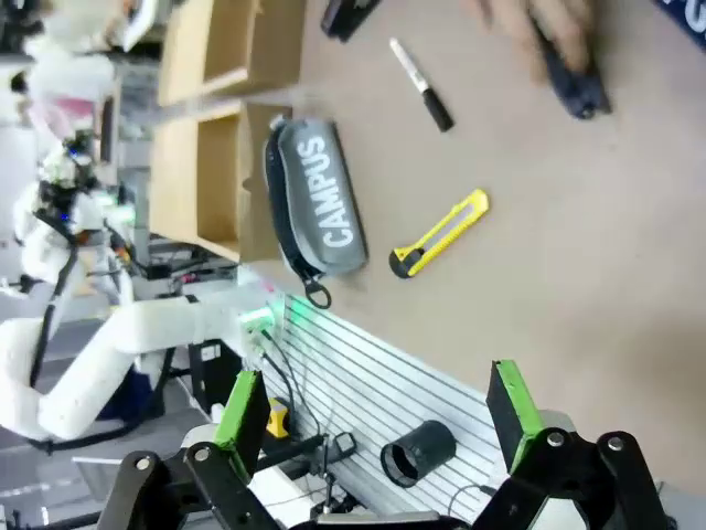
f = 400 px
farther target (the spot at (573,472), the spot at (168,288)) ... spot at (168,288)
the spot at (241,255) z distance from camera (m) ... 0.59
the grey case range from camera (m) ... 0.50
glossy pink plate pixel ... not found
